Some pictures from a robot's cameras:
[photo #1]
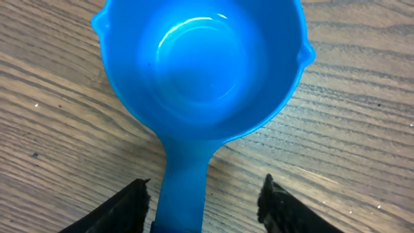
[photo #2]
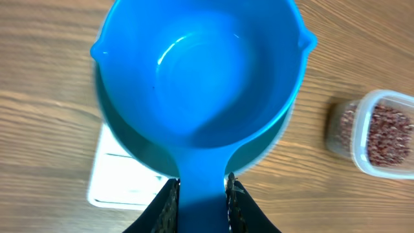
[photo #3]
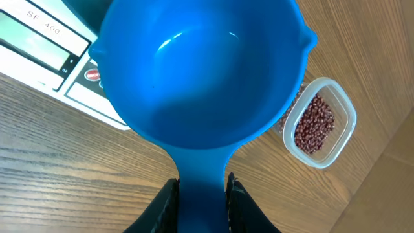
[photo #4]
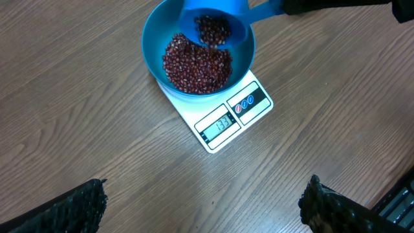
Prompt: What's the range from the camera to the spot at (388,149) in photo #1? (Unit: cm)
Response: 13.8

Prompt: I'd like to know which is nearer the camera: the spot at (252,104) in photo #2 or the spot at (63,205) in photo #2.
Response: spot at (252,104) in photo #2

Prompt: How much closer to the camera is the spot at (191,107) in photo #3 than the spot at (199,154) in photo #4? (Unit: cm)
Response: 25.6

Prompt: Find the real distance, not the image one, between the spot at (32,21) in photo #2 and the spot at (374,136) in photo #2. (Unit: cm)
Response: 45.6

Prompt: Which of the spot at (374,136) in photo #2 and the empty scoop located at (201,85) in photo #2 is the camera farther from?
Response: spot at (374,136) in photo #2

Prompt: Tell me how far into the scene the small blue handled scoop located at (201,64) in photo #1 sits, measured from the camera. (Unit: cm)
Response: 13.3

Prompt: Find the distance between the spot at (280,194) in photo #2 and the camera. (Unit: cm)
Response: 32.0

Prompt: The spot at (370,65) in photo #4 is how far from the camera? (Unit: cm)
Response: 43.4

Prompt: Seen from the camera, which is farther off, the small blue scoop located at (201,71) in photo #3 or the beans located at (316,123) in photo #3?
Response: beans

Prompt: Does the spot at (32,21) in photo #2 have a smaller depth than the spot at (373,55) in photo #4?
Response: yes

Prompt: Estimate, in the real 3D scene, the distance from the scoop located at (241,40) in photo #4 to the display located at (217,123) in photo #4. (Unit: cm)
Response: 15.6

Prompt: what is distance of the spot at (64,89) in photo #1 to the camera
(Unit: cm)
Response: 13.4

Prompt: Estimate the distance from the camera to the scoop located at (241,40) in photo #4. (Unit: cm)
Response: 26.4

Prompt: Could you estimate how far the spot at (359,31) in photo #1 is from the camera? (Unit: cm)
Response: 13.8

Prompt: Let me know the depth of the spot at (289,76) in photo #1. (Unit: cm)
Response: 9.0

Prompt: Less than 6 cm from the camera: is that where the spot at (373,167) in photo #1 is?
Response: no

